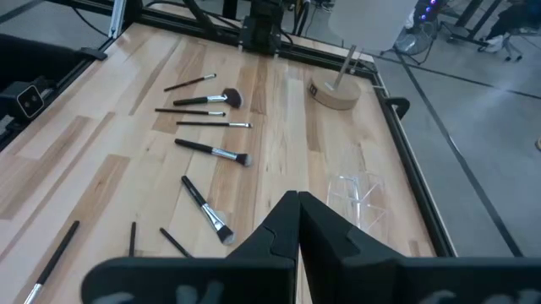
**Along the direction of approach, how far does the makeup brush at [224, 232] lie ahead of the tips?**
23.9 centimetres

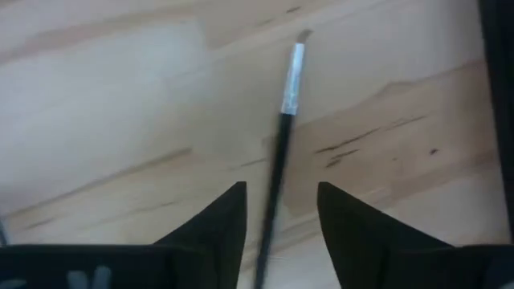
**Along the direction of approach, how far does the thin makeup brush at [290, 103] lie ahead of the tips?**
1.9 centimetres

